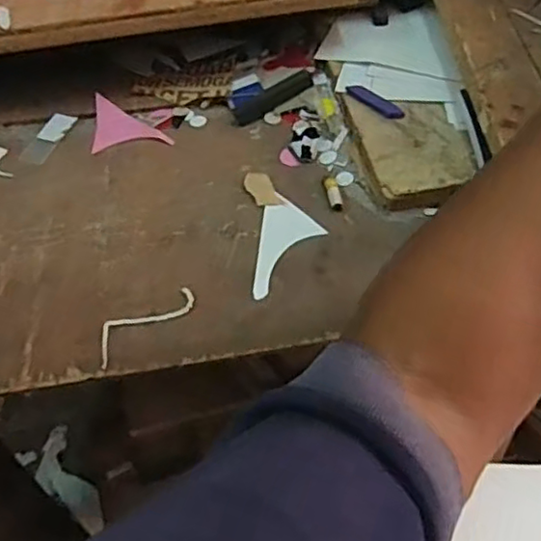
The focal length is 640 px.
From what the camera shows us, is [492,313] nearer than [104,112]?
Yes

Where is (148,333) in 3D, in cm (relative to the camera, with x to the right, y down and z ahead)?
(-6.3, 3.1, 35.1)

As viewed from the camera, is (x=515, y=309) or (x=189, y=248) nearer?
(x=515, y=309)

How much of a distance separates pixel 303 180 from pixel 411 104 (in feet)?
0.299

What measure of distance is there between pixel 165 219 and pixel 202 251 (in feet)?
0.121

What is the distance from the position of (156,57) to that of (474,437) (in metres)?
0.367

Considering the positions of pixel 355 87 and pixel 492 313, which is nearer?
pixel 492 313

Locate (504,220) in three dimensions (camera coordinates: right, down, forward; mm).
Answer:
(102, -22, 268)

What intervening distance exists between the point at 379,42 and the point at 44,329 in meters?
0.300

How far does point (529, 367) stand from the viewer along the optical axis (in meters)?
0.271

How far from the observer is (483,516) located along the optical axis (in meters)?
0.430

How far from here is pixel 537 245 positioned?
26.4cm

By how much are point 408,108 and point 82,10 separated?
0.229m

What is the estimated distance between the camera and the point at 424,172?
375 mm

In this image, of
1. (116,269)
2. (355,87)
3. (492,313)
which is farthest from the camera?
(355,87)

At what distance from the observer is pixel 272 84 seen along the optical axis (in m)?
0.454

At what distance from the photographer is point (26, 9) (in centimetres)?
42.6

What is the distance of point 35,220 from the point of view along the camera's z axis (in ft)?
1.331

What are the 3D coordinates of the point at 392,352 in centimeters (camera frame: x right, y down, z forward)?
(5.1, 3.3, 26.5)

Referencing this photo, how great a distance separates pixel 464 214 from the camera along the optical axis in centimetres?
27.9

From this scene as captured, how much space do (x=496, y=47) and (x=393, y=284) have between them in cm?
20.7

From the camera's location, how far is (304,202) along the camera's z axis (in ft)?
1.287

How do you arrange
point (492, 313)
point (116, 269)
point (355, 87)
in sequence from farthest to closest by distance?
1. point (355, 87)
2. point (116, 269)
3. point (492, 313)
